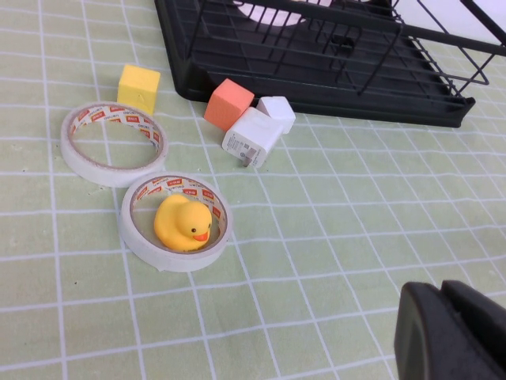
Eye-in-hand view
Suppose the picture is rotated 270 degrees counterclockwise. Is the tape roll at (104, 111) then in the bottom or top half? Top
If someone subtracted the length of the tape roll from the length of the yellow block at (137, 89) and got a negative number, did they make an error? No
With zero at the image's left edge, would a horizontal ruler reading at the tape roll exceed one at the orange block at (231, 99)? No
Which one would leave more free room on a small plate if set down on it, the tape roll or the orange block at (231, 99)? The orange block
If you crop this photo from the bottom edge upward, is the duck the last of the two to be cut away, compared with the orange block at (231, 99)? No
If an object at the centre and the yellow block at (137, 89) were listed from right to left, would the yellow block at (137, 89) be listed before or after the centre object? After
